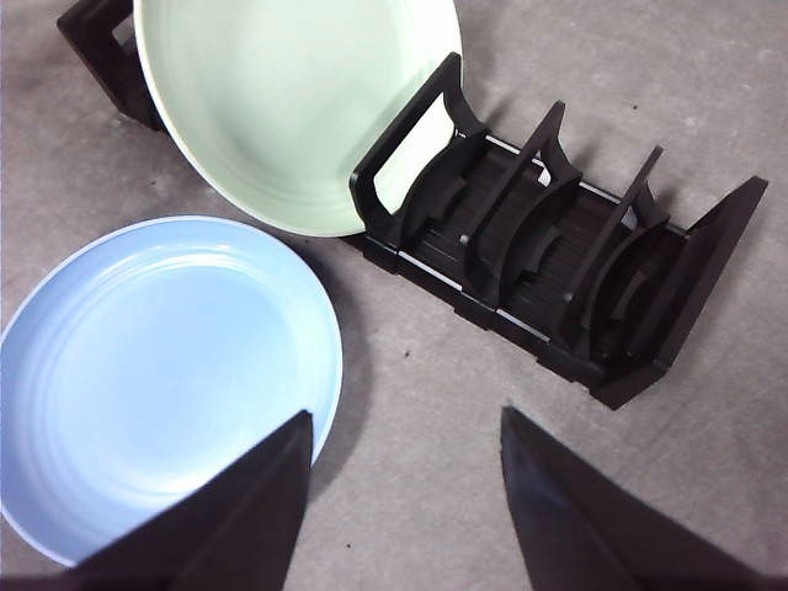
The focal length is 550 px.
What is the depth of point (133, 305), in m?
0.346
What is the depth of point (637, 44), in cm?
41.1
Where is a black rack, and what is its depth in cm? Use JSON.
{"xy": [581, 273], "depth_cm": 26.2}
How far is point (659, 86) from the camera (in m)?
0.396
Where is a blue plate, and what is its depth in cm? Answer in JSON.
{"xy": [185, 333], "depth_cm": 33.8}
